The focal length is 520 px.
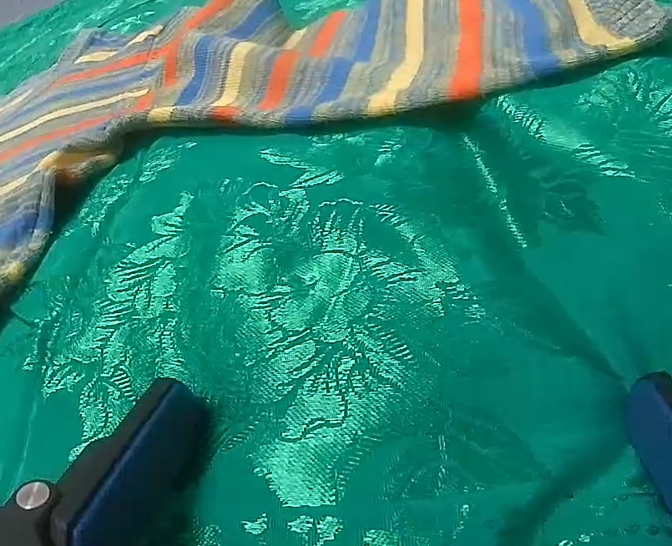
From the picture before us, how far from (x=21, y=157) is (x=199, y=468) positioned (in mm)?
225

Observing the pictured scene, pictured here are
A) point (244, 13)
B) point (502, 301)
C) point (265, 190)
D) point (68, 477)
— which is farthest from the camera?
point (244, 13)

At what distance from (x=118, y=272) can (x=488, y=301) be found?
108 mm

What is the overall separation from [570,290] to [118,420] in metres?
0.107

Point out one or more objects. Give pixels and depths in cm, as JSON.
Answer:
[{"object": "bedspread", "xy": [568, 246], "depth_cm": 11.0}]

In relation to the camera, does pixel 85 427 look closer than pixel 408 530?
No

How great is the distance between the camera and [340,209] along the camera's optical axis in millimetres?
142

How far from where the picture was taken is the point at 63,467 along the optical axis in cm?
10.5

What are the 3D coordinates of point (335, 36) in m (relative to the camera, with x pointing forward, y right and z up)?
(0.233, -0.003, 0.115)

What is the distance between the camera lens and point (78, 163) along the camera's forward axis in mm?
195

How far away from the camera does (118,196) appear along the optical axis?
18.0 cm

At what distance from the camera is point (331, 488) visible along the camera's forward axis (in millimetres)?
90

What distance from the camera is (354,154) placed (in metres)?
0.158

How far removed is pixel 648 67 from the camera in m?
0.135

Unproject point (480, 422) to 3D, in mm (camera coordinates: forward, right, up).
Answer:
(90, 26, -28)

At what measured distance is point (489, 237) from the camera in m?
0.121

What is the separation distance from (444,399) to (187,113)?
156 mm

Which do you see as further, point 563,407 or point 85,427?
point 85,427
